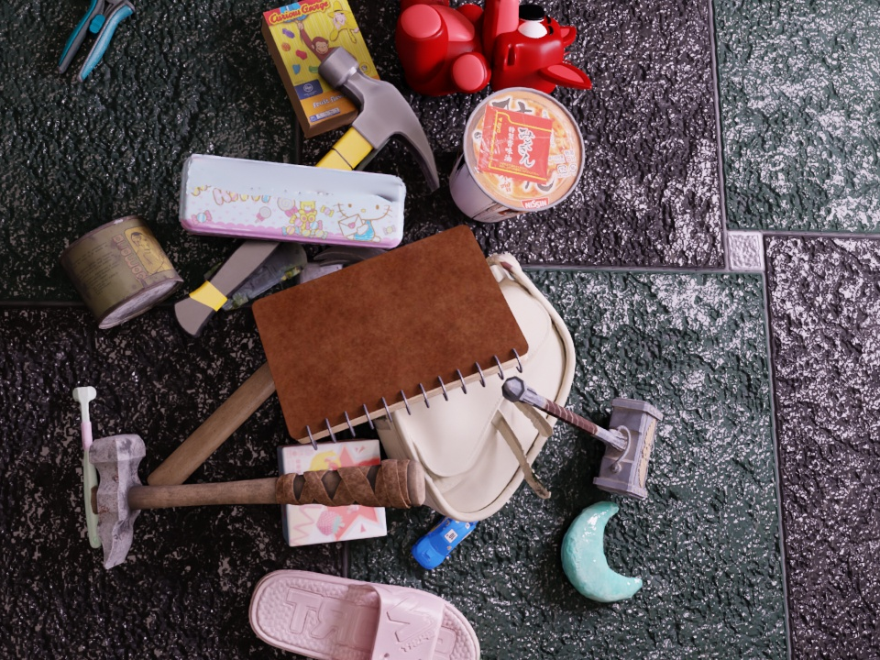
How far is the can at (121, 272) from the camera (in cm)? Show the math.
Edges: (95, 228), (145, 312)
Real size across the line of sight ~ 9.3 cm
Size in the image = sqrt((145 - 95)**2 + (312 - 228)**2) = 98 px
Focal length ~ 840 px
Distance = focal length * real size / size in the image = 840 * 9.3 / 98 = 79.7 cm
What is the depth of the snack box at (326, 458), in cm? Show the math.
Edges: (282, 519), (385, 510)
Real size across the line of sight ~ 10.0 cm
Size in the image = sqrt((385 - 282)**2 + (519 - 510)**2) = 103 px
Distance = focal length * real size / size in the image = 840 * 10.0 / 103 = 81.6 cm
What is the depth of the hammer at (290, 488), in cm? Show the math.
Edges: (98, 533), (421, 467)
Real size across the line of sight ~ 29.9 cm
Size in the image = sqrt((421 - 98)**2 + (533 - 467)**2) = 330 px
Distance = focal length * real size / size in the image = 840 * 29.9 / 330 = 76.1 cm
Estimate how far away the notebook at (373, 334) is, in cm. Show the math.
Edges: (271, 374), (500, 290)
Real size across the line of sight ~ 22.7 cm
Size in the image = sqrt((500 - 271)**2 + (374 - 290)**2) = 244 px
Distance = focal length * real size / size in the image = 840 * 22.7 / 244 = 78.1 cm
